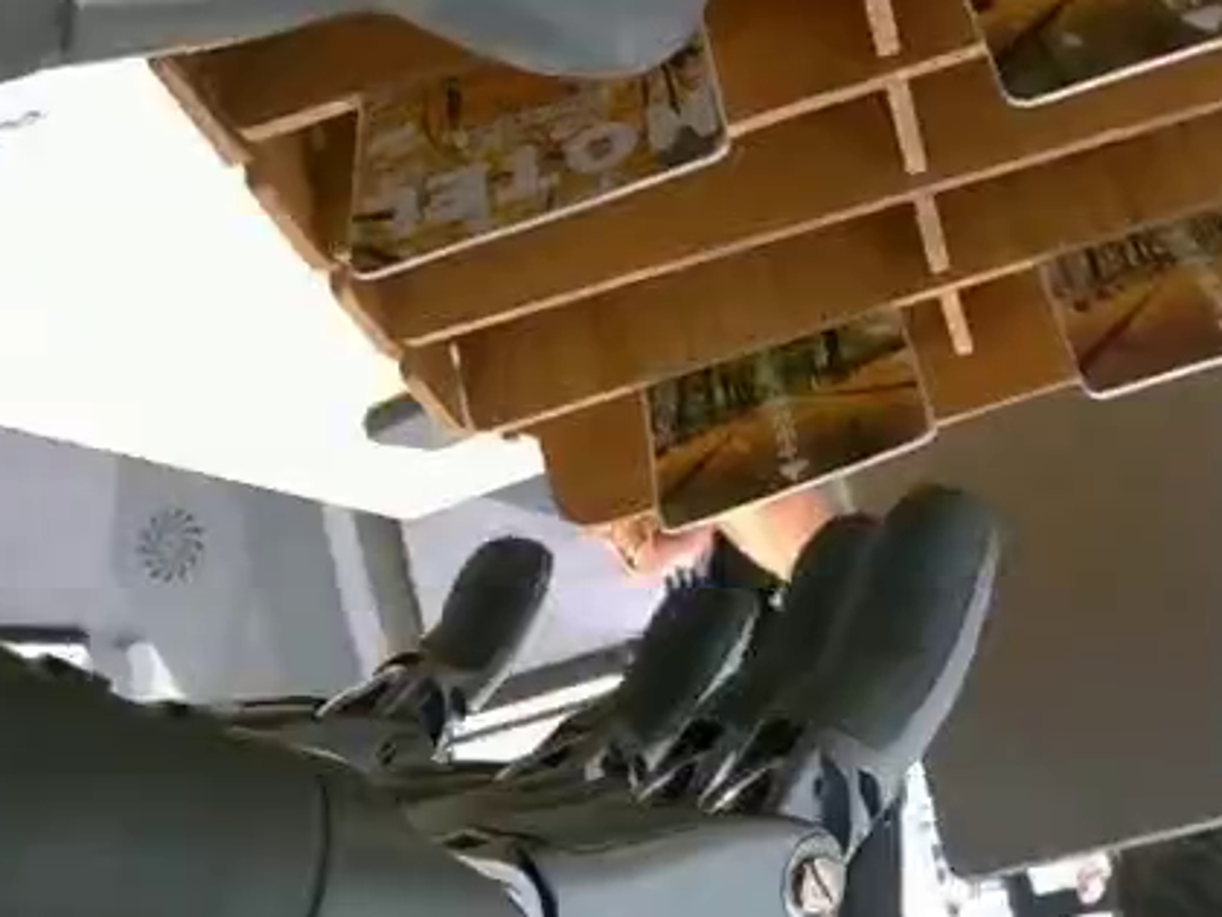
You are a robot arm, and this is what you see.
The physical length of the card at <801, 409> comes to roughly 55 mm.
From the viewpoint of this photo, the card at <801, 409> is 242 mm away.
